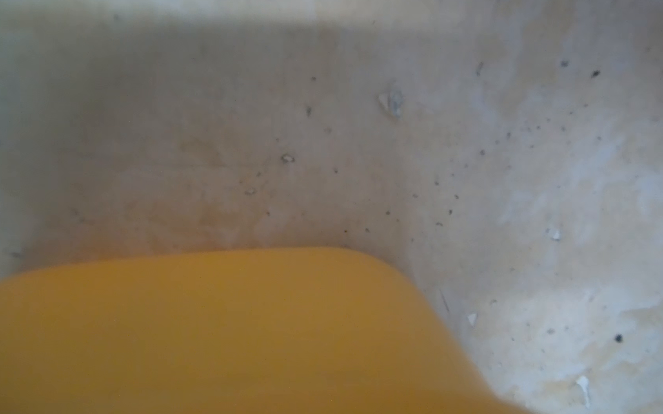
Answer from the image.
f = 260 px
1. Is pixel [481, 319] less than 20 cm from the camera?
Yes.
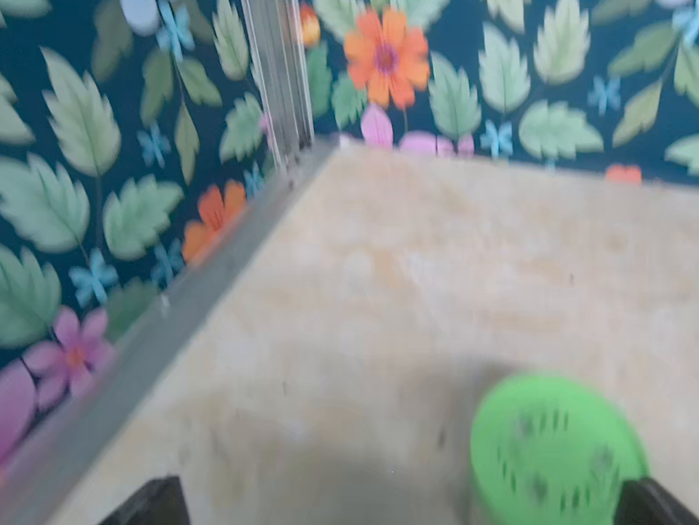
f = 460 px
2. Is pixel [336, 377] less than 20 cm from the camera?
No.
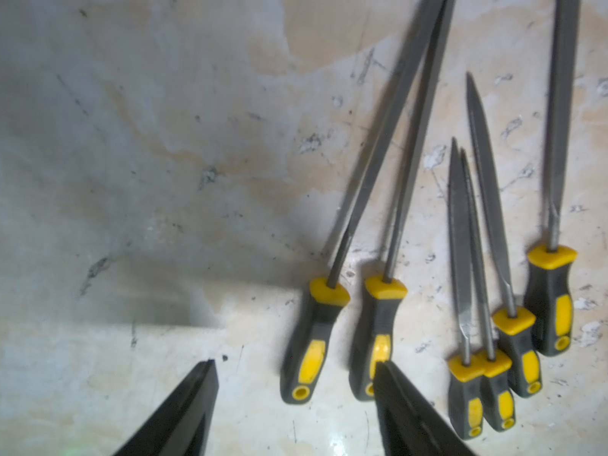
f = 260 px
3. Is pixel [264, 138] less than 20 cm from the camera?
Yes.
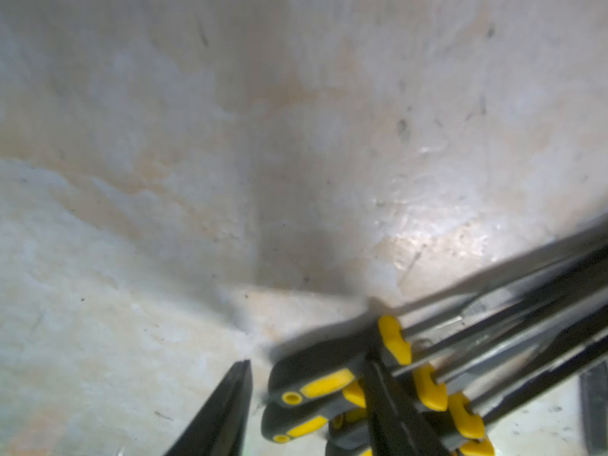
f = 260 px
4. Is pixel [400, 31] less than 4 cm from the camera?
No.
